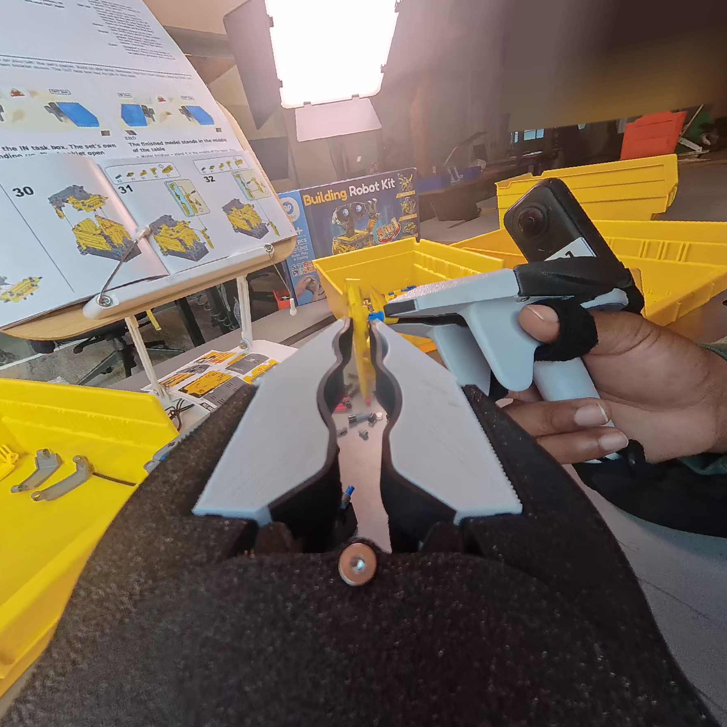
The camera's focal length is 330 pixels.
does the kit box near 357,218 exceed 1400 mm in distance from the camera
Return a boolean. false
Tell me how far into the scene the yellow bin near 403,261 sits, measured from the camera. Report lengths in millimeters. around 659 mm
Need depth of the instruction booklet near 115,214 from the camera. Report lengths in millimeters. around 320 mm
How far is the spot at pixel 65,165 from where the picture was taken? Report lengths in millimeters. around 299 mm
